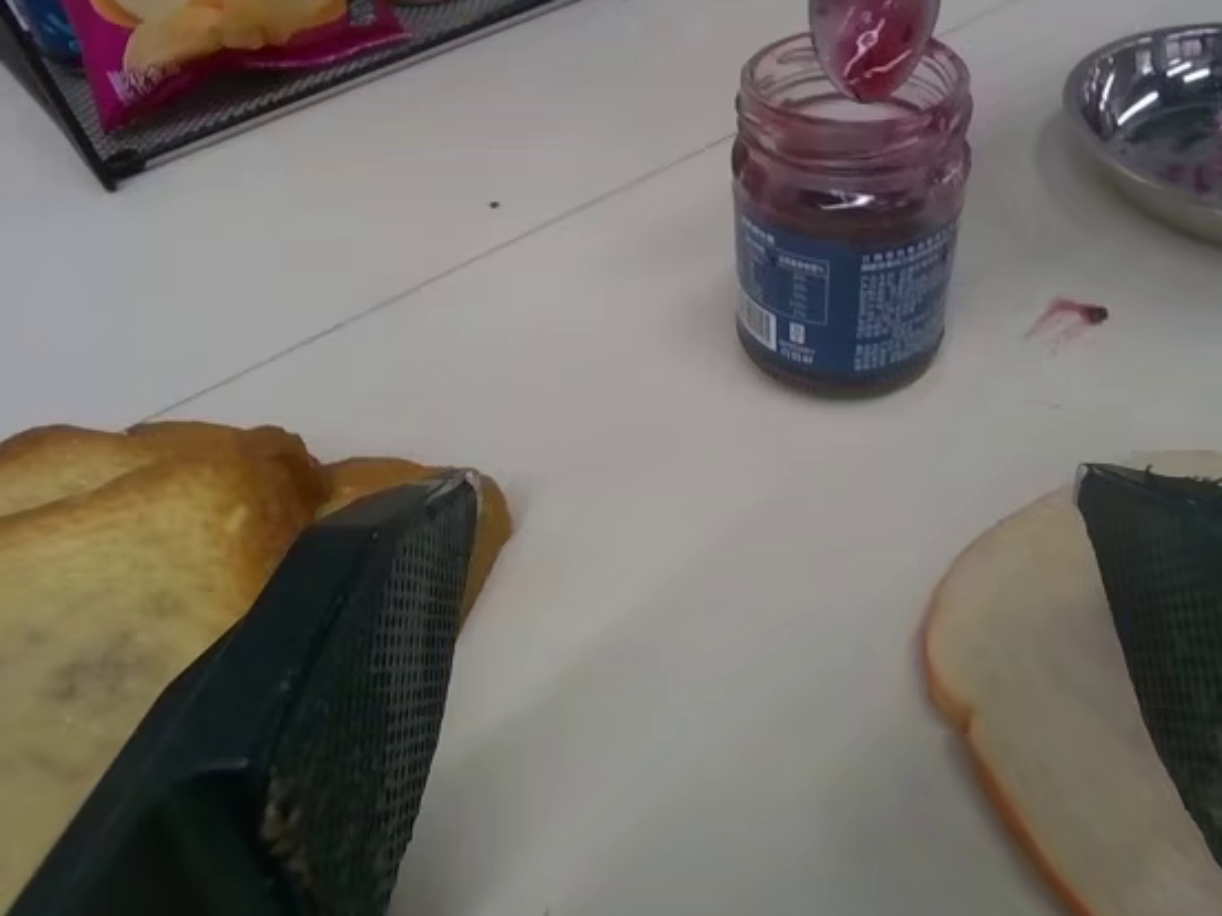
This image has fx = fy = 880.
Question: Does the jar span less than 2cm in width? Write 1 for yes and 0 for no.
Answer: 0

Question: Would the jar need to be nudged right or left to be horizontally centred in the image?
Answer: left

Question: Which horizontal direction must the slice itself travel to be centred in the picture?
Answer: left

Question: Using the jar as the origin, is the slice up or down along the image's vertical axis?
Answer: down

